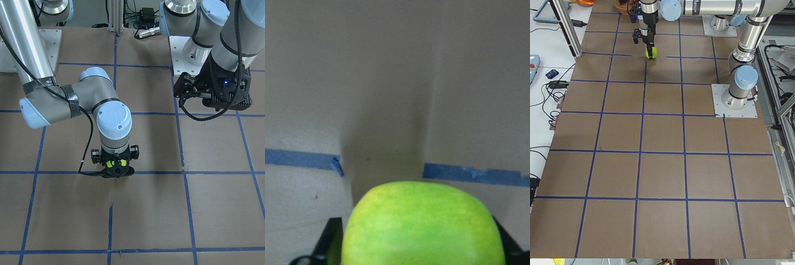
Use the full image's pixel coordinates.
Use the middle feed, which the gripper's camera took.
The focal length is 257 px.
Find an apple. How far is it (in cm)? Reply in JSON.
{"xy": [423, 227], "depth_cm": 10.8}
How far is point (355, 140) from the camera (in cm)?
15.3
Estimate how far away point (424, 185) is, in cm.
12.9
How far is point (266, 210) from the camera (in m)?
0.166
